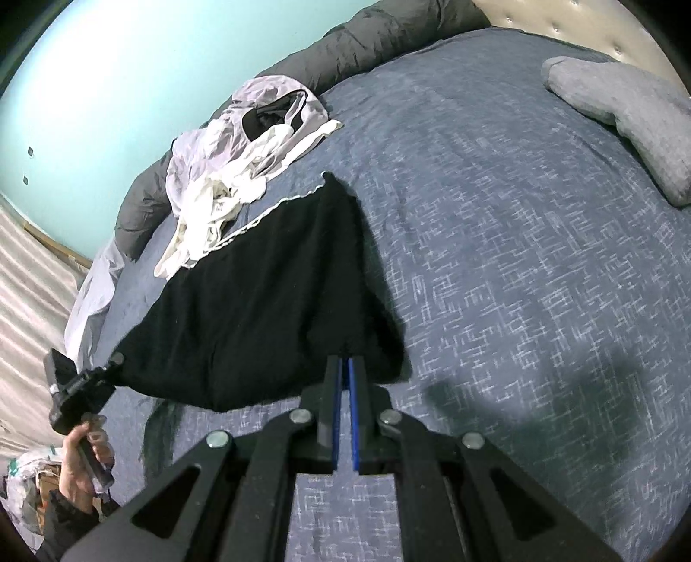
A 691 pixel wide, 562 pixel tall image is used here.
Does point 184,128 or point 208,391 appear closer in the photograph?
point 208,391

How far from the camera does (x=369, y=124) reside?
1.305 ft

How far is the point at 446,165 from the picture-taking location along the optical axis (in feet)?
0.858

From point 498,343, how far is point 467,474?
0.417ft

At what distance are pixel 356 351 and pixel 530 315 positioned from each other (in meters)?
0.127

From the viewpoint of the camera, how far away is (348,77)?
0.593 m

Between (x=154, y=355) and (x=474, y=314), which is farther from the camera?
(x=154, y=355)

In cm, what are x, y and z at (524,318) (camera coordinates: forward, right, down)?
(15.3, 12.5, 1.5)

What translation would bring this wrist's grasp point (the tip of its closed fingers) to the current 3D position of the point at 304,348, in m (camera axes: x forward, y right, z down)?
(0.069, -0.032, 0.003)

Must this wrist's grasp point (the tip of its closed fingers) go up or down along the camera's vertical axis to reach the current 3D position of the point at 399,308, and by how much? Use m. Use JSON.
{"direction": "up", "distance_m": 0.027}

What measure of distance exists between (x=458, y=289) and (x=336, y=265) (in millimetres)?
107

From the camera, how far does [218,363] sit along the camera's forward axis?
0.242 m

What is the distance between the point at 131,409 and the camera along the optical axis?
1.355ft

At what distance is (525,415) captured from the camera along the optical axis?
0.404ft

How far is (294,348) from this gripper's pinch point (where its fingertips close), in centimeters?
8.1

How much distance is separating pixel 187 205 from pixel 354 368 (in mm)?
546

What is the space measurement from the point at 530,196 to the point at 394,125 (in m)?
0.267

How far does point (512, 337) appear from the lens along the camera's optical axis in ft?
0.500

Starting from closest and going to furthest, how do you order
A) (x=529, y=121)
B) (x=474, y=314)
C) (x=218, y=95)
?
(x=474, y=314)
(x=529, y=121)
(x=218, y=95)

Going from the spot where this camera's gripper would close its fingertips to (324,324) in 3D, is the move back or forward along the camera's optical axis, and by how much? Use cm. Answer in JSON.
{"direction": "forward", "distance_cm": 7.6}

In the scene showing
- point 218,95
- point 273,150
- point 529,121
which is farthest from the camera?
point 218,95

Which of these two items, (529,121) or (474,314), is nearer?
(474,314)

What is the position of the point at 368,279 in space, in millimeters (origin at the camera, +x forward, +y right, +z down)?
(246, 22, -17)

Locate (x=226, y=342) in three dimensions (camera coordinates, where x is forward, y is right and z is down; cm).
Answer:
(25.1, -12.2, 4.7)

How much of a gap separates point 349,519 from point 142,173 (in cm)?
134.7

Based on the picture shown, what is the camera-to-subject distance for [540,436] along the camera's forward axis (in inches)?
4.33

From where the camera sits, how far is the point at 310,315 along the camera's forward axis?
8.42 inches
